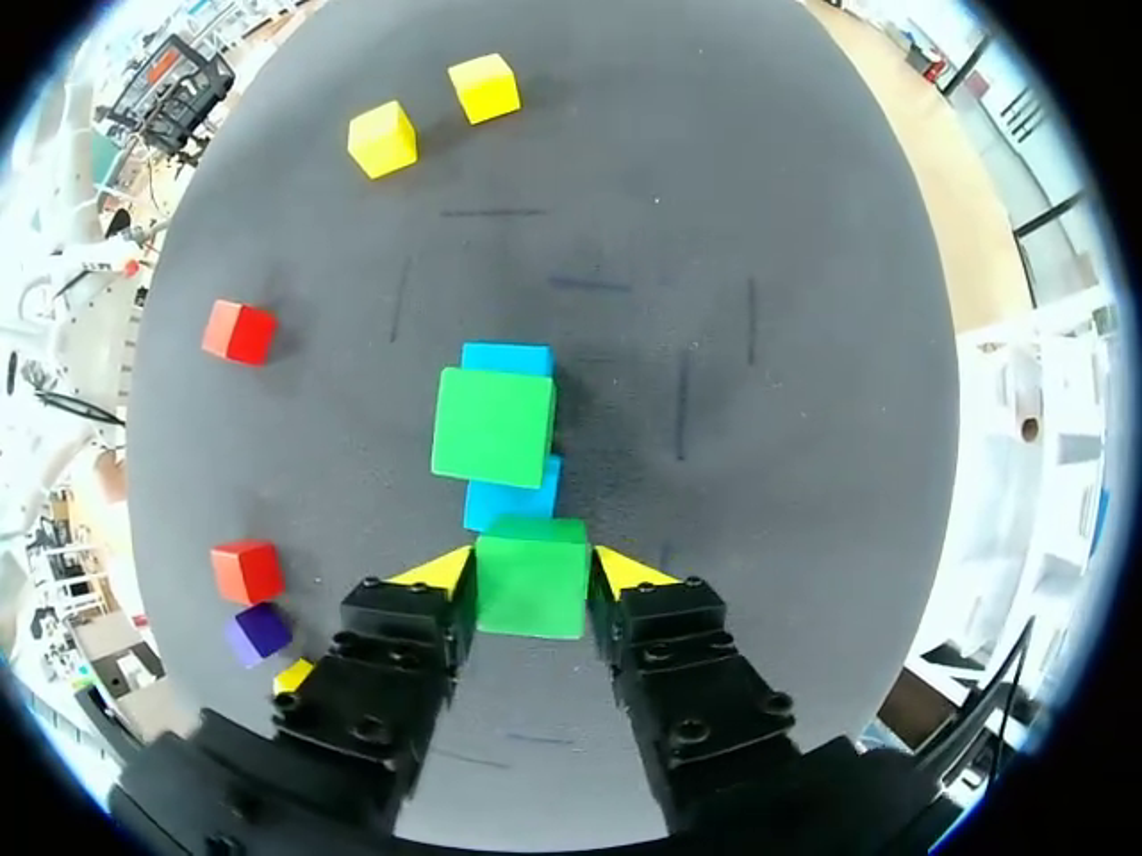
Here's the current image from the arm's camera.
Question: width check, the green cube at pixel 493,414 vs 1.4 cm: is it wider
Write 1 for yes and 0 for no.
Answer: 1

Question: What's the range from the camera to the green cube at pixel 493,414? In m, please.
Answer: That's 0.096 m.

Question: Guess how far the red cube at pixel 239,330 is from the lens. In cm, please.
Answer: Its depth is about 14.5 cm.

